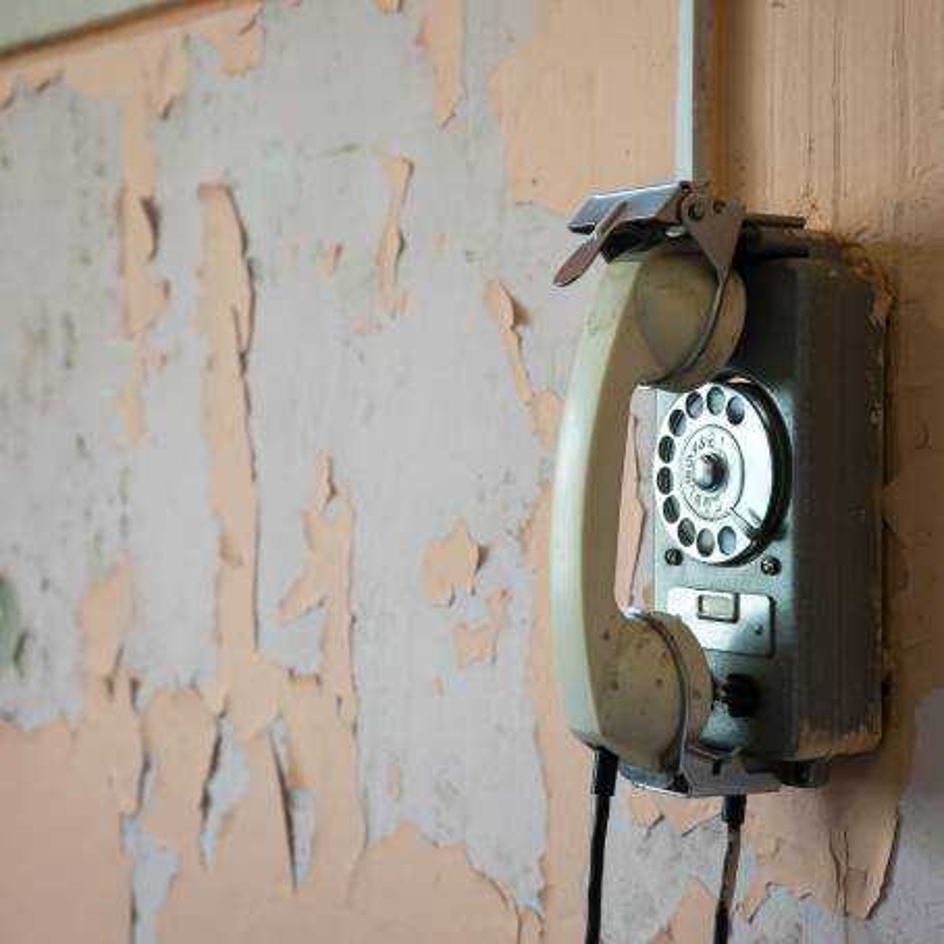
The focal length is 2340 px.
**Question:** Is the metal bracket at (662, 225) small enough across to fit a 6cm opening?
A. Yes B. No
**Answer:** B

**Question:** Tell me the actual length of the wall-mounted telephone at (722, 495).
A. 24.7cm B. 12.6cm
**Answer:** A

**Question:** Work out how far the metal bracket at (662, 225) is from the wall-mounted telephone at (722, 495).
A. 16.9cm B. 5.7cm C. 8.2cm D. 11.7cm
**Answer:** D

